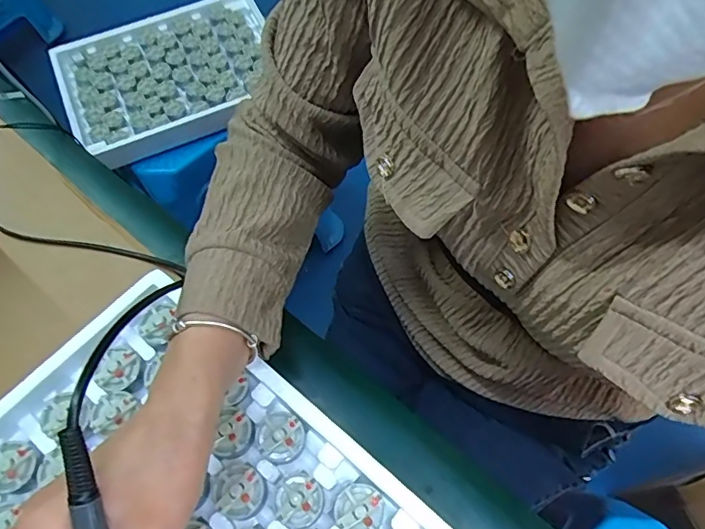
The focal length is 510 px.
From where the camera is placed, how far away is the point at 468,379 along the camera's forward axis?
460 mm

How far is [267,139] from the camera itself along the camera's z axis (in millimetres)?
362

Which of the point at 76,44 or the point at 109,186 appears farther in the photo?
the point at 76,44

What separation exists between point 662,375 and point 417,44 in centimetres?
18.8

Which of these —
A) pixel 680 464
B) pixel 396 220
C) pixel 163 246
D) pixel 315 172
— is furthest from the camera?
pixel 680 464

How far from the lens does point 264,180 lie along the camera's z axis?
351 mm

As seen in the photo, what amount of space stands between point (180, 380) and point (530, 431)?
13.94 inches

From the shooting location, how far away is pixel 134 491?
22.8 cm

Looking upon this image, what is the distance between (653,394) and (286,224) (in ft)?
0.77

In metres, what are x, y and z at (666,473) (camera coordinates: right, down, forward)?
(0.566, 0.379, 0.912)

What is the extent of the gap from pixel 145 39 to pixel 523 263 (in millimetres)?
822

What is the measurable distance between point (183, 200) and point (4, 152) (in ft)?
1.29

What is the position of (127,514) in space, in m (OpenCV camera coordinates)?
(-0.101, 0.112, 0.221)

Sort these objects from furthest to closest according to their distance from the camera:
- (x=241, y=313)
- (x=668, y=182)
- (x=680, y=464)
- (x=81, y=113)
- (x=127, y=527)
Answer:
(x=680, y=464) → (x=81, y=113) → (x=241, y=313) → (x=127, y=527) → (x=668, y=182)

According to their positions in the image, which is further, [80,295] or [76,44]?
[76,44]

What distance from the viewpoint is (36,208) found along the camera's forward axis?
1.453 ft

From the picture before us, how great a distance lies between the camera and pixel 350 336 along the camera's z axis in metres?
0.56

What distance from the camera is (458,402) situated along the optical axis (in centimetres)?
50.3

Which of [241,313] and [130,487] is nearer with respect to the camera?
[130,487]

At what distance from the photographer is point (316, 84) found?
319 millimetres

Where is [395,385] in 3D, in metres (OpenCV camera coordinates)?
(0.046, 0.129, 0.538)

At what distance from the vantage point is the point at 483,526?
0.34m

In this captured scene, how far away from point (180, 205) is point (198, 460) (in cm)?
65.8
